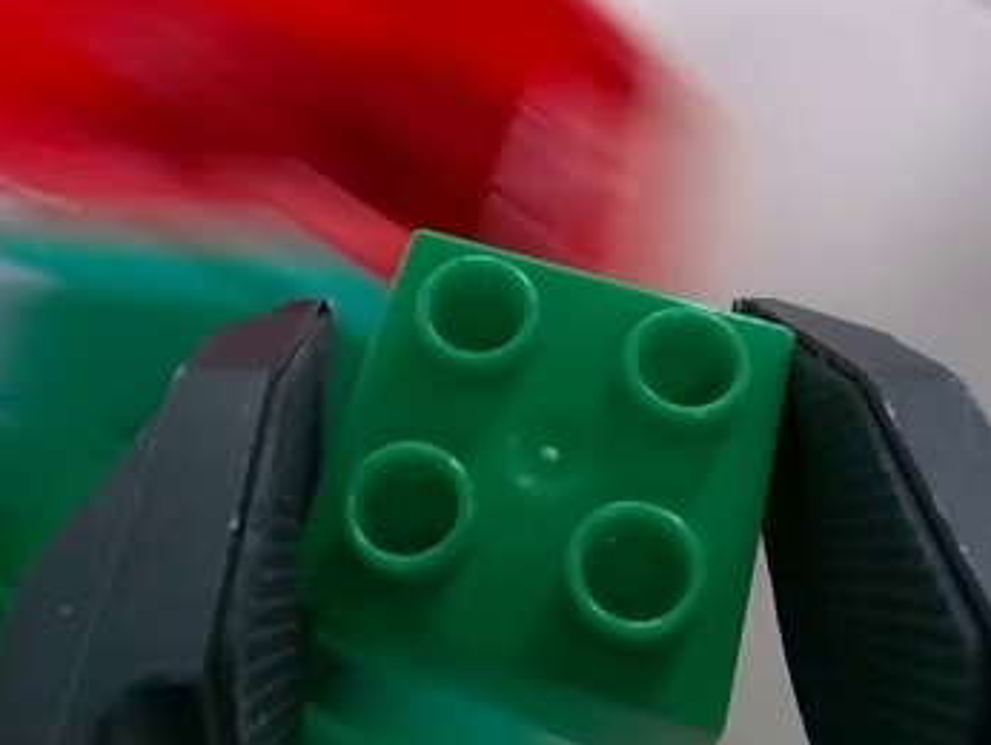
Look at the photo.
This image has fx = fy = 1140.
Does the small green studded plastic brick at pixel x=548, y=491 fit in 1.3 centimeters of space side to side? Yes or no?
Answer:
No
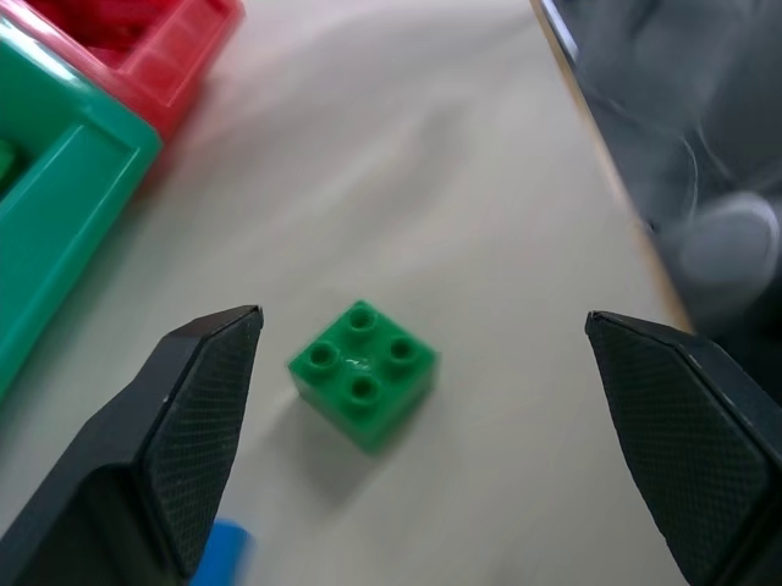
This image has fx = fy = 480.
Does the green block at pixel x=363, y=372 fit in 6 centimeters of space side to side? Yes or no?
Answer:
Yes
